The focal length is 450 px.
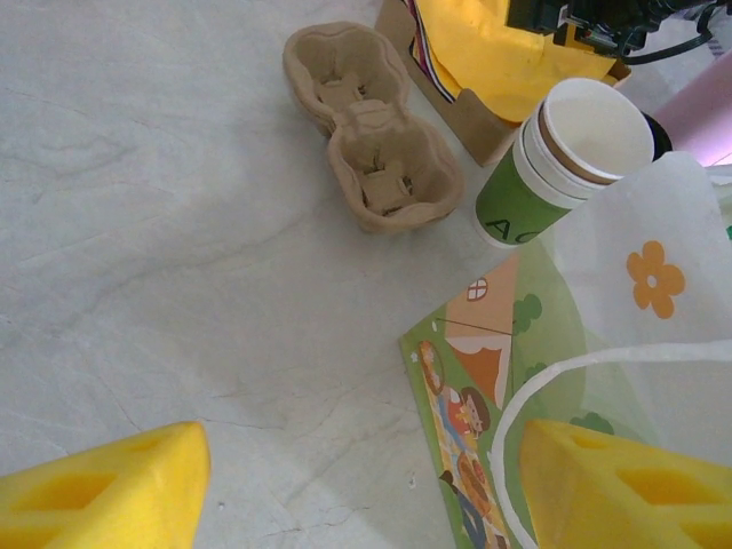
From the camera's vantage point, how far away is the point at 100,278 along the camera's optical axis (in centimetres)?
33.5

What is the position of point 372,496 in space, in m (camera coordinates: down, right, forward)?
(0.160, 0.009, 0.324)

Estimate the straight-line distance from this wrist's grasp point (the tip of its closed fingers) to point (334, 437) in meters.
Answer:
0.256

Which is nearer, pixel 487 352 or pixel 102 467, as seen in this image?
pixel 102 467

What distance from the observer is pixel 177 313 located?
339mm

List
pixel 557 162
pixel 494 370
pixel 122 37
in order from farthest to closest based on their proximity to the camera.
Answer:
1. pixel 122 37
2. pixel 557 162
3. pixel 494 370

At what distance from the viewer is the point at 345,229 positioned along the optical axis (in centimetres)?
40.1

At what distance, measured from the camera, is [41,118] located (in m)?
0.371

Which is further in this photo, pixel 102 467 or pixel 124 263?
pixel 124 263

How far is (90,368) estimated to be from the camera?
312mm

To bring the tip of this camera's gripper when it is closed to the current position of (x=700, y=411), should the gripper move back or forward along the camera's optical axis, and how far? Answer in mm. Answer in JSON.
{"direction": "forward", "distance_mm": 43}

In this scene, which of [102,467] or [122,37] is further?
[122,37]

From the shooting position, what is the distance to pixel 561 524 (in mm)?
77

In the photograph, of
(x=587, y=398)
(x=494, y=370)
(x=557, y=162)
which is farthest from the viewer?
(x=557, y=162)

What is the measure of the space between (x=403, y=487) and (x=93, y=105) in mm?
408

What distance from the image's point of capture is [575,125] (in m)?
0.327

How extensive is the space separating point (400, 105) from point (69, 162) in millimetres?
282

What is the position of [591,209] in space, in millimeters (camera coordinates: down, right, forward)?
(-26, 92, 176)

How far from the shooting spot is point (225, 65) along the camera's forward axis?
0.437m

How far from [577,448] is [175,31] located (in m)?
0.502

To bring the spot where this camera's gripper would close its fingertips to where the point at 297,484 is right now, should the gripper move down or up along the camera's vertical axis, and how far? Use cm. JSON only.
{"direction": "down", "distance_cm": 11.2}

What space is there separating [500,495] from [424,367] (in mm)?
176

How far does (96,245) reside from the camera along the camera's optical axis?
34.4cm

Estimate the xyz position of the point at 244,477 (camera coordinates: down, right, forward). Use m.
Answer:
(0.140, -0.080, 0.309)

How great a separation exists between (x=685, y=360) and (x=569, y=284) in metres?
0.069

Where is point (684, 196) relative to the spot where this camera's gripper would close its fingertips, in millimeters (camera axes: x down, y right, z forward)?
(-60, 101, 46)
